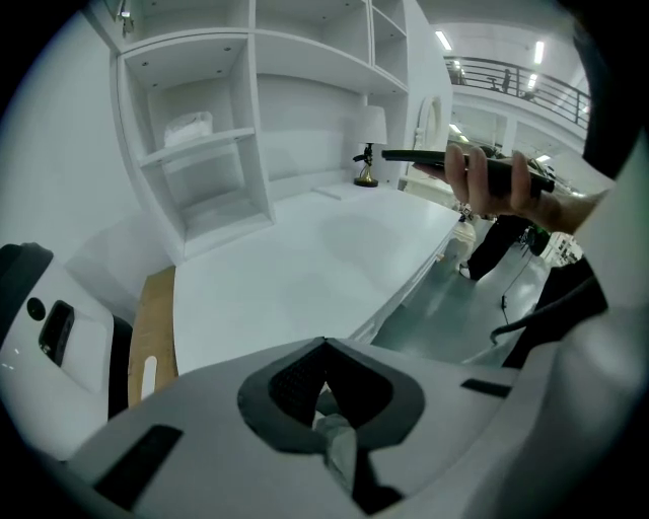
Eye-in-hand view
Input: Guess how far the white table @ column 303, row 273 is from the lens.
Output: 0.295 m
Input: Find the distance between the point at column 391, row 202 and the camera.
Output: 0.621 m
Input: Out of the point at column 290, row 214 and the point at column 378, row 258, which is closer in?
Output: The point at column 378, row 258
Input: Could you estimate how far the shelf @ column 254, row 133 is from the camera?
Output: 0.287 m
